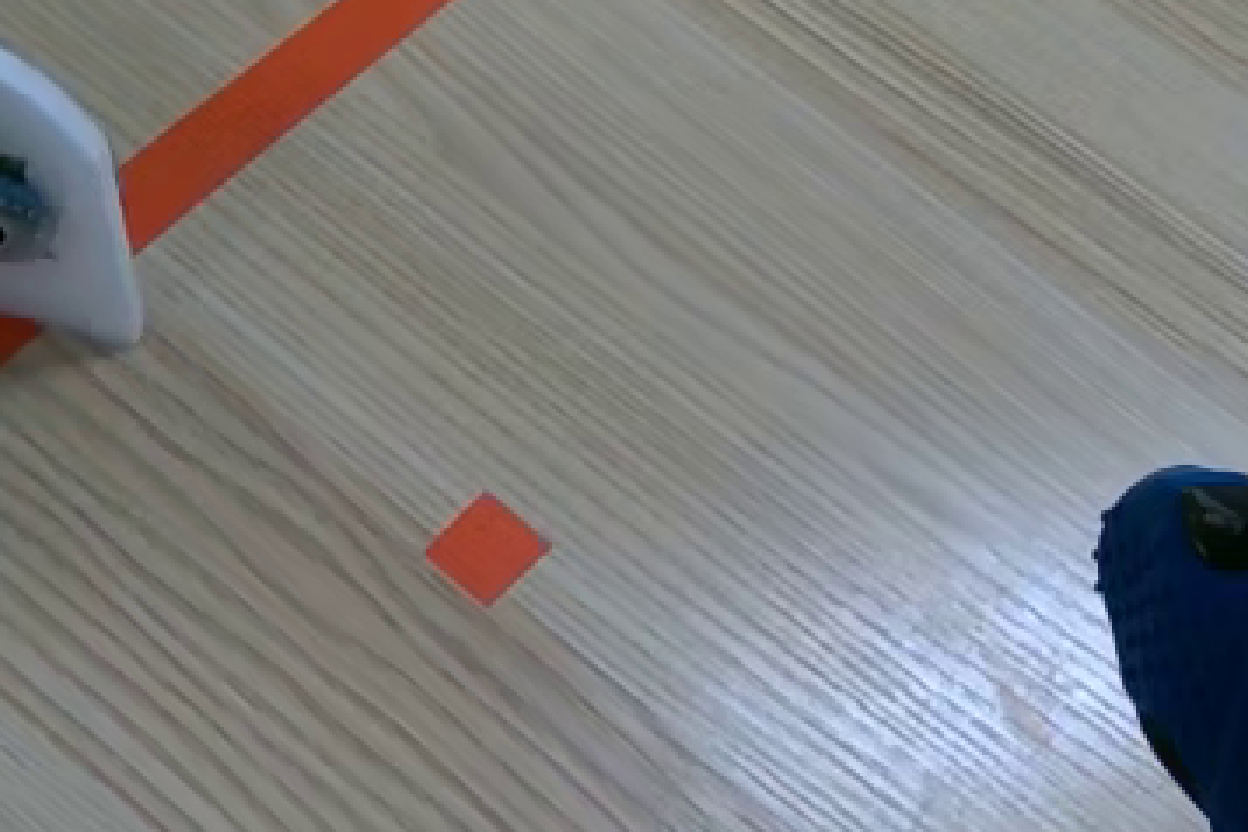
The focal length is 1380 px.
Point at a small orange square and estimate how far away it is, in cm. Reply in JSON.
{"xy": [484, 547], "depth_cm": 30.5}
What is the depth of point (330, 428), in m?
0.310
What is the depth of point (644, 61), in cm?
36.7
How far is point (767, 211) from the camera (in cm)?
35.4
